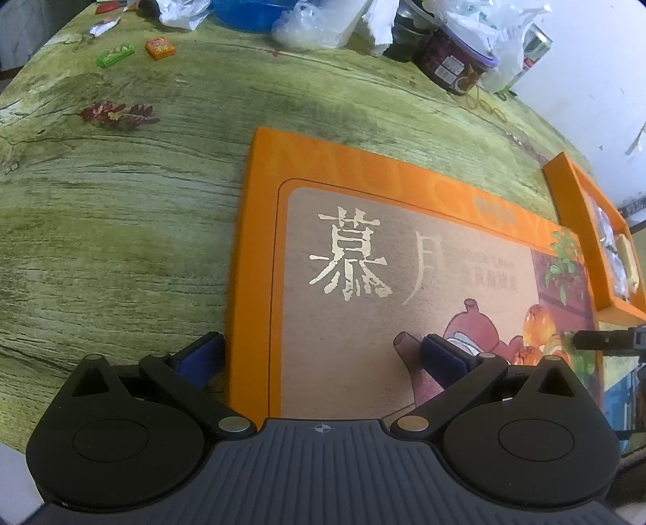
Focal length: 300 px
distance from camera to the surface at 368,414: 12.6 centimeters
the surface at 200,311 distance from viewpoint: 15.2 centimeters
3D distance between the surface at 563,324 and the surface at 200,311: 27.7 centimeters
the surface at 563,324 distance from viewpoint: 19.6 centimeters
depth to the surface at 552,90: 43.1 centimeters
